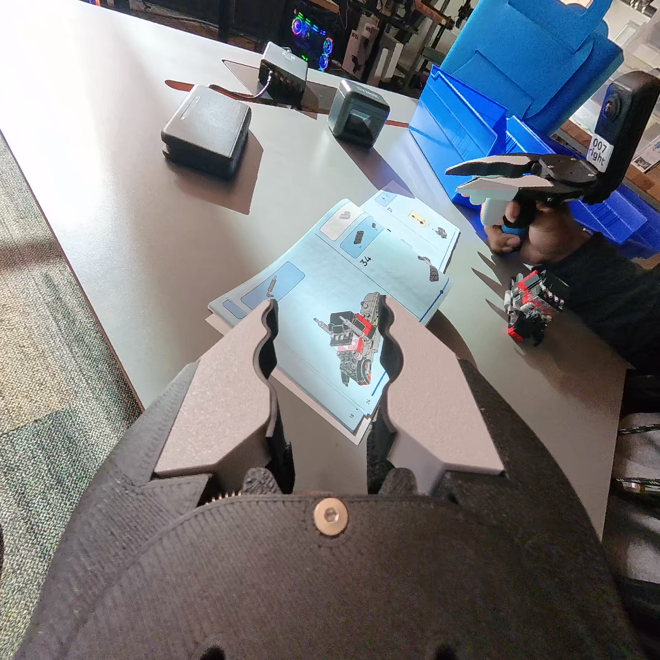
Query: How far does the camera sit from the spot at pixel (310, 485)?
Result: 0.149 meters.
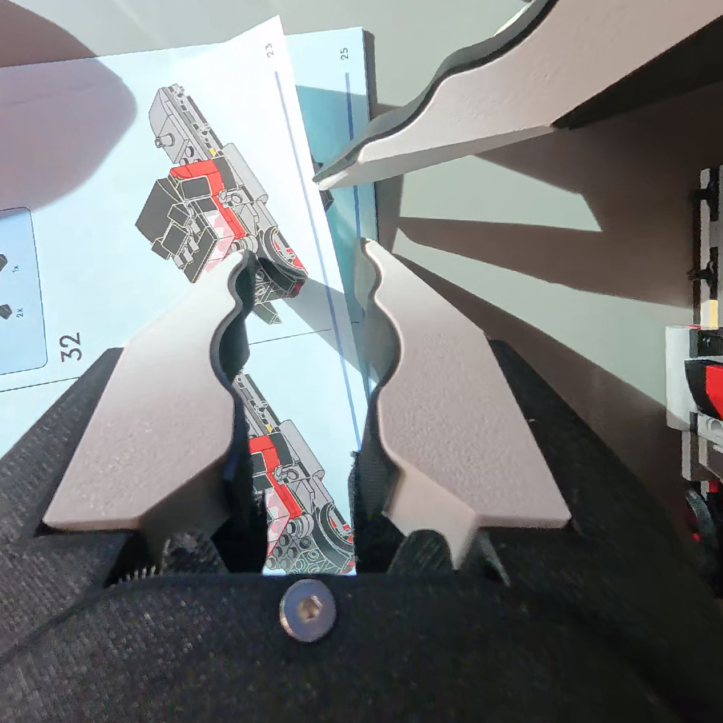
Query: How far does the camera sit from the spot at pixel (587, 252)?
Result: 0.156 meters.
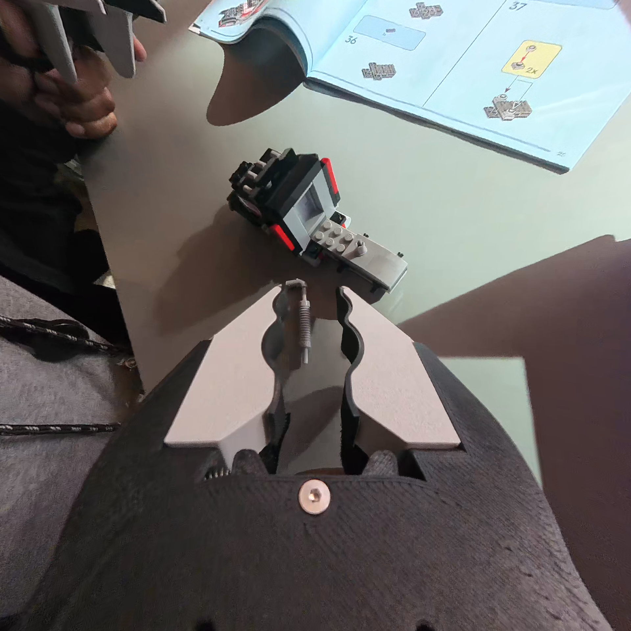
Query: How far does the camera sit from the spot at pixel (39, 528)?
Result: 0.143 meters.
